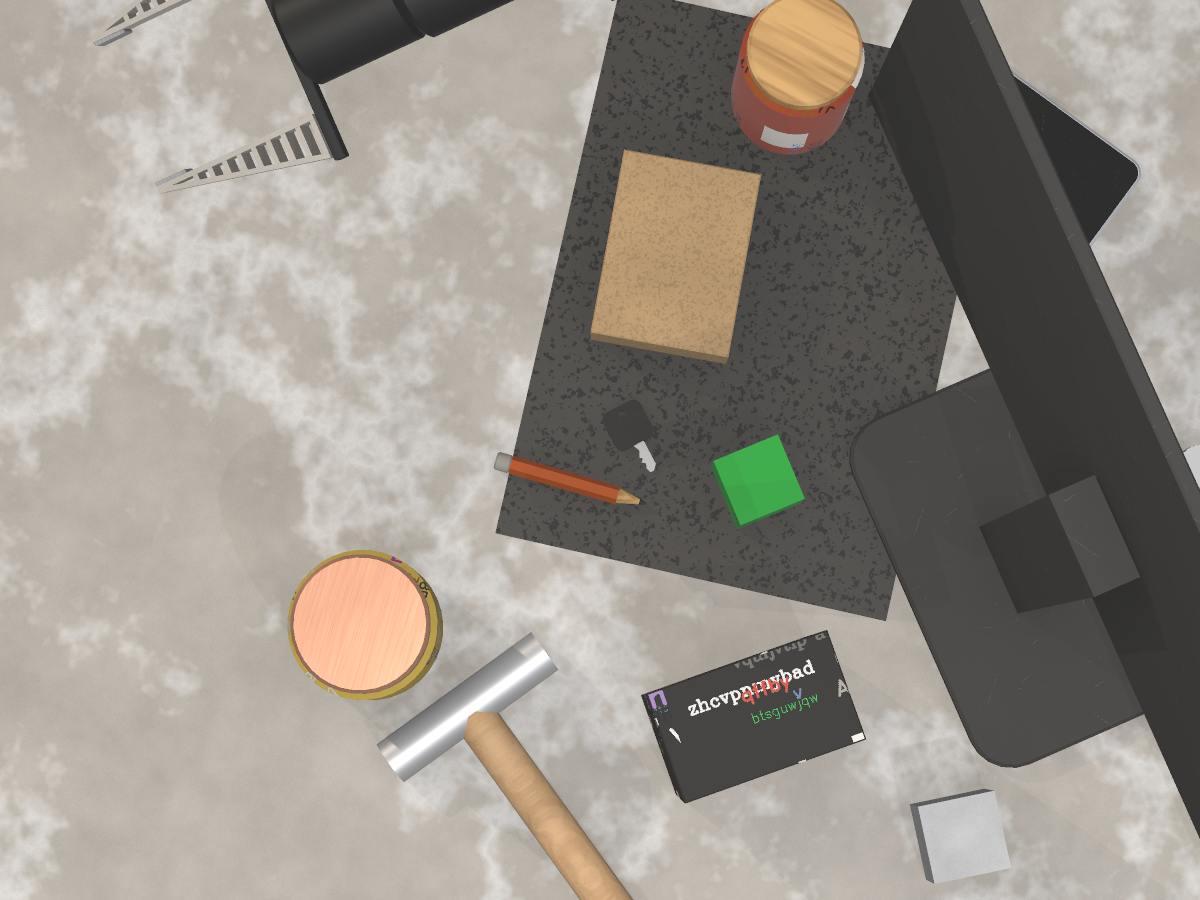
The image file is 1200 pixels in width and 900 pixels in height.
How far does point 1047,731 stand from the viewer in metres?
1.77

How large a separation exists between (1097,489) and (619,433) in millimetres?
366

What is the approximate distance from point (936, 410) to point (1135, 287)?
0.14 meters

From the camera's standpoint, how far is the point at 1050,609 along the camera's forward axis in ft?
5.84

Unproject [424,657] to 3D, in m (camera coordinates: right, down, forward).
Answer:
(-0.098, 0.116, 1.708)

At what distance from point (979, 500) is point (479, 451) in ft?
0.96

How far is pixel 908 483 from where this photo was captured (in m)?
1.78

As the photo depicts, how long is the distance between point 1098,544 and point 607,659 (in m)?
0.37

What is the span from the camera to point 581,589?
70.44 inches

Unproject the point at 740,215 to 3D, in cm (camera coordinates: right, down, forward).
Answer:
(8.1, -13.6, 177.2)

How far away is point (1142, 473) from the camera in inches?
55.54

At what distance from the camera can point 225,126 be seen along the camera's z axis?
1811mm

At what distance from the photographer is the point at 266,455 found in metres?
1.79

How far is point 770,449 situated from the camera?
1.76 meters

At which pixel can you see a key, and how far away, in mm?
(630, 430), 1794 mm
